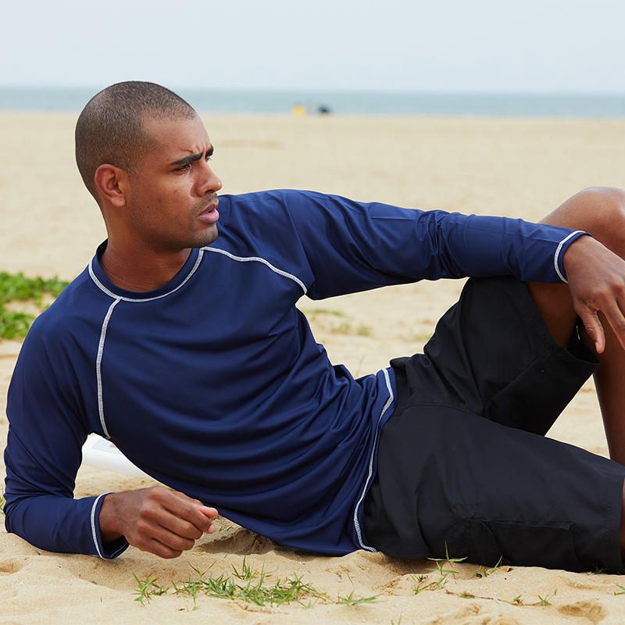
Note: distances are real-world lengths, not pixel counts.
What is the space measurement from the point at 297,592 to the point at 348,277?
88 cm

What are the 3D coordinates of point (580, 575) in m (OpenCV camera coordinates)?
(0.67, 0.66, 2.43)

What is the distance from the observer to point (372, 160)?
17.8 m

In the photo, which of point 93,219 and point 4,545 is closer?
point 4,545

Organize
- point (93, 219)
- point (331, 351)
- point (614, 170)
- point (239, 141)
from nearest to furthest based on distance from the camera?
1. point (331, 351)
2. point (93, 219)
3. point (614, 170)
4. point (239, 141)

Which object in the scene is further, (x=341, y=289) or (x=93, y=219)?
(x=93, y=219)

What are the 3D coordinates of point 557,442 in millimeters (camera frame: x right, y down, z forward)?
(655, 348, 2588)

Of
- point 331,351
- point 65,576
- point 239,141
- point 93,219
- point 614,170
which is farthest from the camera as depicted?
point 239,141

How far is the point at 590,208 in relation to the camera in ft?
8.74

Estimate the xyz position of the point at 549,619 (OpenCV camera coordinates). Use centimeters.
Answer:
(53, 68, 215)

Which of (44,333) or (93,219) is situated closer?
(44,333)

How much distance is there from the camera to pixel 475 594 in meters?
2.32

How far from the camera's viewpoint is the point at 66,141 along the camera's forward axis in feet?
70.2

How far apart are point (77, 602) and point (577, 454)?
132 centimetres

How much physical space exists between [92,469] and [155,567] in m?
1.17

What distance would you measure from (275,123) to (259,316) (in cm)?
2985

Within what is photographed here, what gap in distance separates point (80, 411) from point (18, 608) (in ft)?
1.75

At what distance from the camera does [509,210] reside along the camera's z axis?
35.9ft

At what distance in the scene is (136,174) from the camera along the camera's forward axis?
2.46 metres

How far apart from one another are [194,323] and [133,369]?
198mm

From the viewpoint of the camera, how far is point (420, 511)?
2537 mm

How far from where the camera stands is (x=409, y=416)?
2688 mm

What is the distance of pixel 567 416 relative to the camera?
4.27 m
